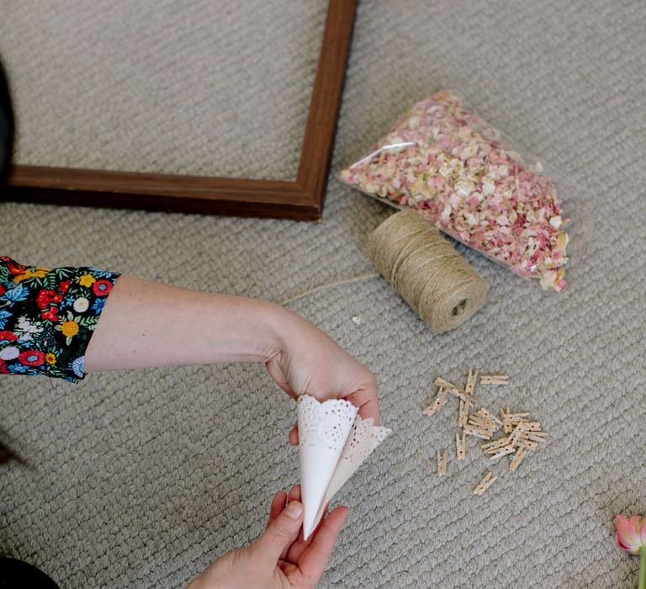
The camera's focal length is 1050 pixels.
Q: What's the depth to the plastic bag of confetti at 470,188? Use cm.
A: about 113 cm
Q: Give me the direct distance from the spool of twine at 426,270 to the plastic bag of confetti at 470,188. Use cm.
A: about 10 cm
Q: Which is closest to the camera between the spool of twine at 426,270 and the surface at 119,31?
A: the spool of twine at 426,270
Q: does the surface at 564,347 exceed 200 cm in distance from the camera
A: no
Q: In terms of distance from the camera, does the surface at 120,447 exceed the paper cone at 320,448?
A: yes
